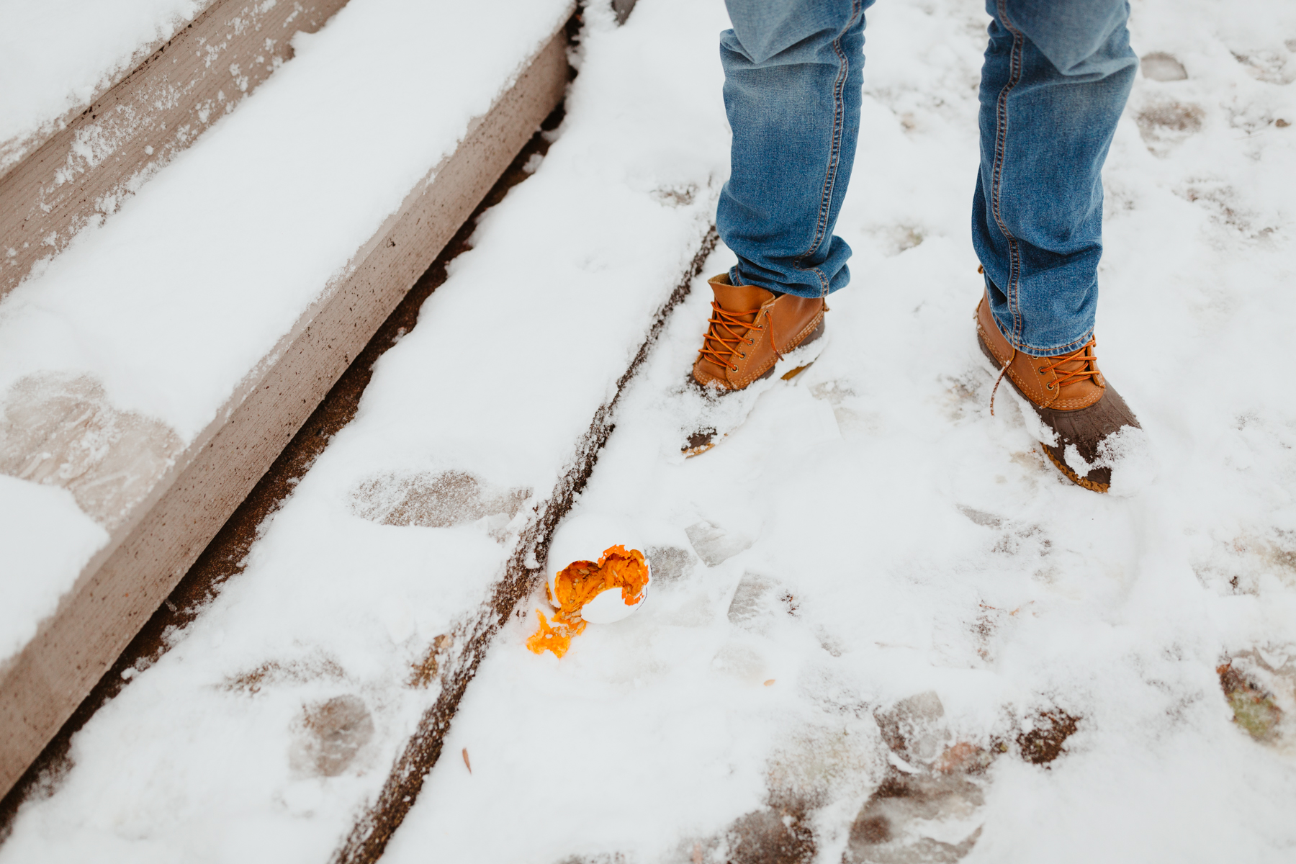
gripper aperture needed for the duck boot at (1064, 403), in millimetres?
Around 105 millimetres, I'd say.

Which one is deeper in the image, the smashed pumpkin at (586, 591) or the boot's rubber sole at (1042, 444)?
The boot's rubber sole is farther.

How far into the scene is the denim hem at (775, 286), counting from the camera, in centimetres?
About 110.9 centimetres from the camera.

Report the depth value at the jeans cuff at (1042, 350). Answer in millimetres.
Somewhere near 1061 millimetres.

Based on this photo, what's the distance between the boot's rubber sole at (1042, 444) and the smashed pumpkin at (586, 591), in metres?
It's about 0.616 metres.

